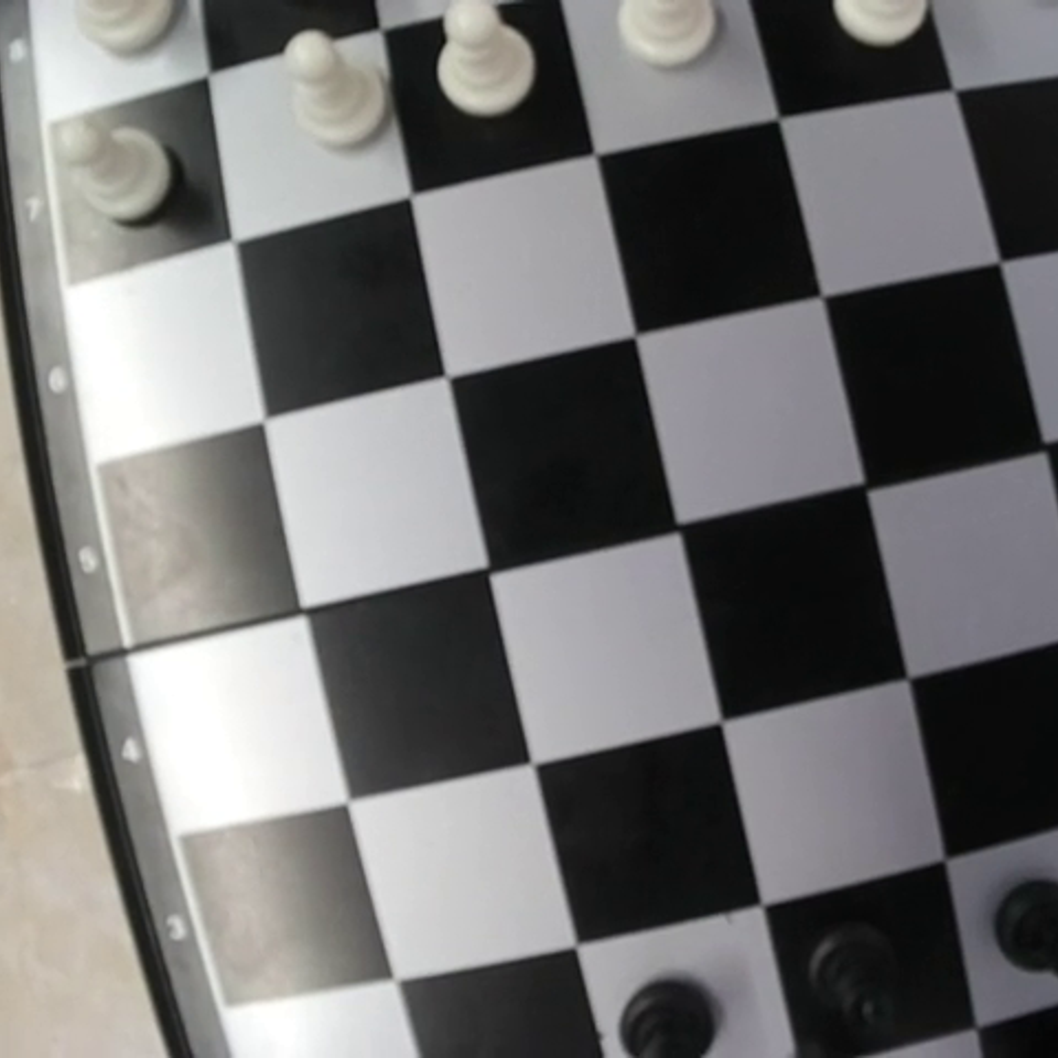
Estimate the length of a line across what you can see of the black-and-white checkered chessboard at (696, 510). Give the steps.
Real size ≈ 15.4 cm
Edge pixels: (696, 65), (696, 979)
Size in the image = 979 − 65 = 914 px
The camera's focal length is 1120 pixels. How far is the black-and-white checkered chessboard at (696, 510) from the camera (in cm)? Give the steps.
Distance from the camera = focal length × real size ÷ size in the image = 1120 × 15.4 ÷ 914 = 18.9 cm
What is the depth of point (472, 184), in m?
0.182
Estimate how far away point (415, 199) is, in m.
0.181
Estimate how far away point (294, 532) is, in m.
0.180
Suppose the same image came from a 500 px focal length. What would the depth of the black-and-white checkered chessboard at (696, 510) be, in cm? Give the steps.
Distance from the camera = focal length × real size ÷ size in the image = 500 × 15.4 ÷ 914 = 8.4 cm
